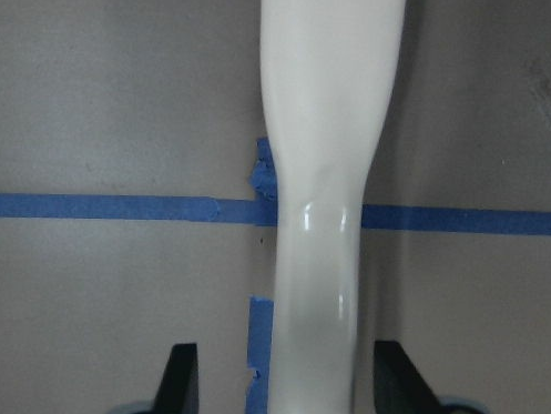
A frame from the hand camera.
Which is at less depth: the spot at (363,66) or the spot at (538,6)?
the spot at (363,66)
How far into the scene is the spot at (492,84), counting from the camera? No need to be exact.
about 8 inches
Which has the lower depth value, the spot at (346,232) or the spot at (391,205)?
the spot at (346,232)
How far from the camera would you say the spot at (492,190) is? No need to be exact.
about 8 inches
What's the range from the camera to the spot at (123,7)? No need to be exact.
about 7 inches
